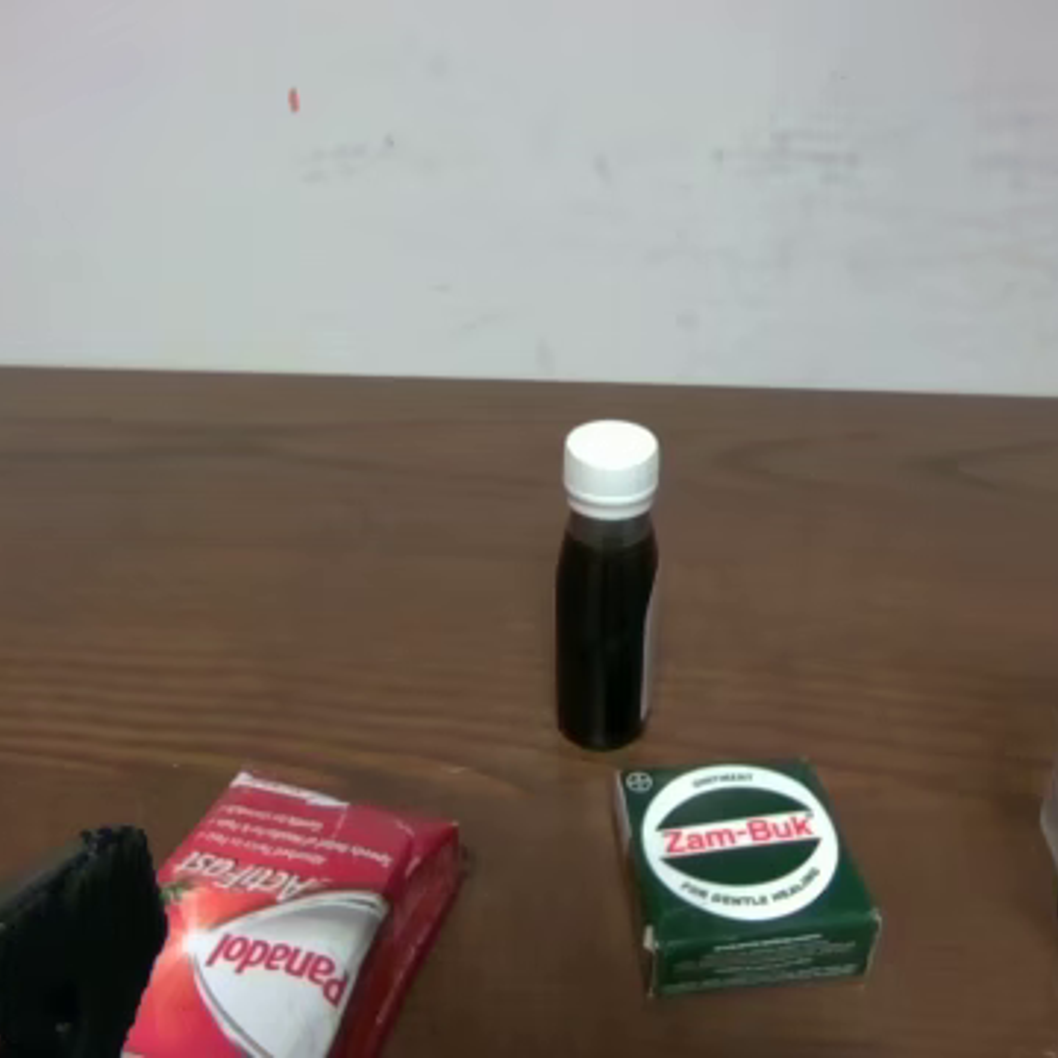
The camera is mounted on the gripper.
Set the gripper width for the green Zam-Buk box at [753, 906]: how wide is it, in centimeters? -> My estimate is 6.3 centimeters.
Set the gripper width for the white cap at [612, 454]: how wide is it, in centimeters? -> My estimate is 2.8 centimeters.
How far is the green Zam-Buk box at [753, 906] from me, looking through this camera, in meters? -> Somewhere near 0.258 meters.
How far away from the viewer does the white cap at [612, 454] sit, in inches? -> It's roughly 11.4 inches from the lens.
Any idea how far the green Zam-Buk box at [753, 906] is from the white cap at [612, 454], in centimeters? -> Approximately 13.5 centimeters.
